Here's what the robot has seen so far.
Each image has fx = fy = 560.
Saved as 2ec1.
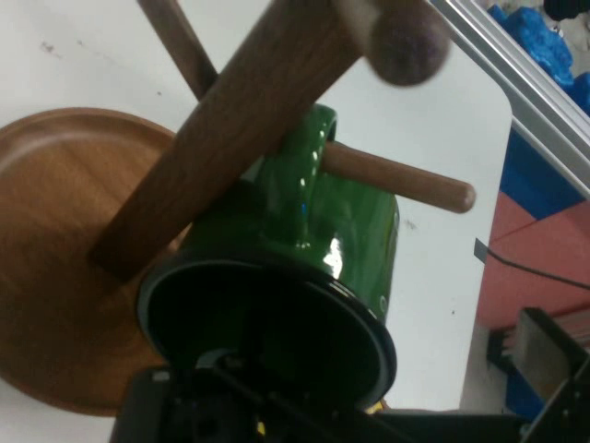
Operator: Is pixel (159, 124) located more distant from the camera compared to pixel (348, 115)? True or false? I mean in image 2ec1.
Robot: False.
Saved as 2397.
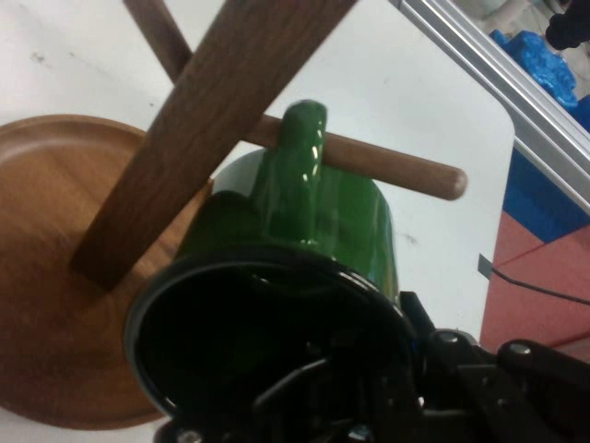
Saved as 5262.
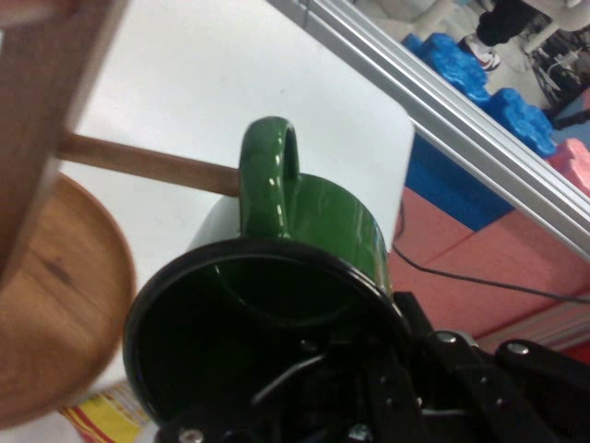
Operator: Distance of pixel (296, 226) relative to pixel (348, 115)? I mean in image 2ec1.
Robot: 27 centimetres.
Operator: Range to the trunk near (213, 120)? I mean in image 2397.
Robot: 15 centimetres.
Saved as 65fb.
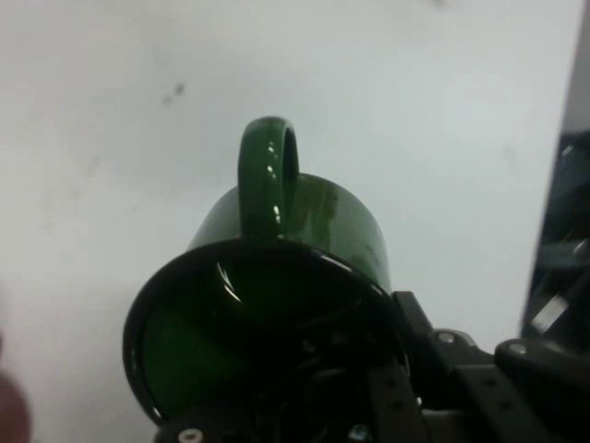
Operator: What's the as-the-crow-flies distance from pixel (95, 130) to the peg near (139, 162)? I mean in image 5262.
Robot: 21 centimetres.
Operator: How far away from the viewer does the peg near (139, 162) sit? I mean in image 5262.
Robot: 18 centimetres.
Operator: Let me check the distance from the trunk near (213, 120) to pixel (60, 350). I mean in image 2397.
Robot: 13 centimetres.
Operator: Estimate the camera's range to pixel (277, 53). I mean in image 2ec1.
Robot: 14 centimetres.
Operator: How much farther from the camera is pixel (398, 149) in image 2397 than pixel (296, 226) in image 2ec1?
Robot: 27 centimetres.
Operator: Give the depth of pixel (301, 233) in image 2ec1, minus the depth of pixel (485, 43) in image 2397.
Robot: -55 centimetres.
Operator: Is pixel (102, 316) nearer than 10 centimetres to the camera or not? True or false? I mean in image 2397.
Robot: False.
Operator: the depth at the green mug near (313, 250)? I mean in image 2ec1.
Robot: 17 centimetres.
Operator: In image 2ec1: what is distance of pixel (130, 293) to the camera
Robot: 26 centimetres.
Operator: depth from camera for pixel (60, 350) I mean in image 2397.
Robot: 23 centimetres.
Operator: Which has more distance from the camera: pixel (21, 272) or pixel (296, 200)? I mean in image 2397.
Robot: Pixel (21, 272).
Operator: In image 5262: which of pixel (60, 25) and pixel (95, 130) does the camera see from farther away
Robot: Pixel (95, 130).
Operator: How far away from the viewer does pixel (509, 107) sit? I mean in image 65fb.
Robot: 41 centimetres.
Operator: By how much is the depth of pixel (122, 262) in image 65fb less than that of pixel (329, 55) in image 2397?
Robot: 6 centimetres.
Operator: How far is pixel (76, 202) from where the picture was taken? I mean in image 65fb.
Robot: 38 centimetres.
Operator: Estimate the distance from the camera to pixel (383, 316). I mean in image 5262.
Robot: 14 centimetres.
